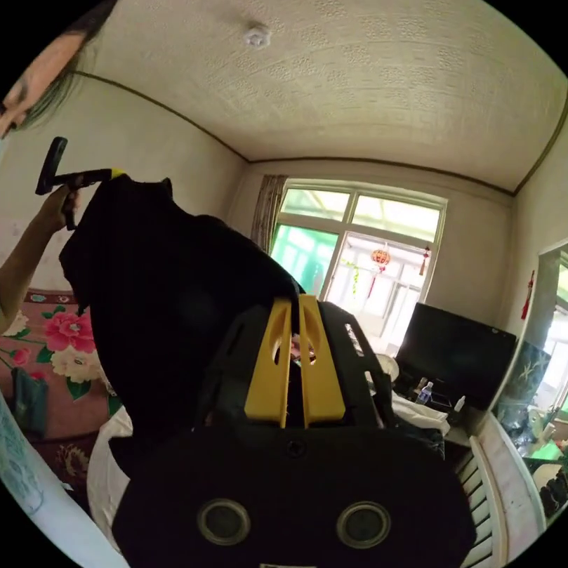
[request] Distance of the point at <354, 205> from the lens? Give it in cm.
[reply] 178.8 cm.
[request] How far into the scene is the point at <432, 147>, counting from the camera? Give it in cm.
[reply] 105.5 cm.
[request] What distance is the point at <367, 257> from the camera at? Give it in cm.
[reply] 175.7 cm.
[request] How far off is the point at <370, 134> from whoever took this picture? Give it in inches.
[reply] 49.8 in.
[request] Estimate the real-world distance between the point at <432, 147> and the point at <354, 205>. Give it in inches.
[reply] 35.7 in.
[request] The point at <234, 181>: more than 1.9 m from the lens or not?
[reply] Yes.
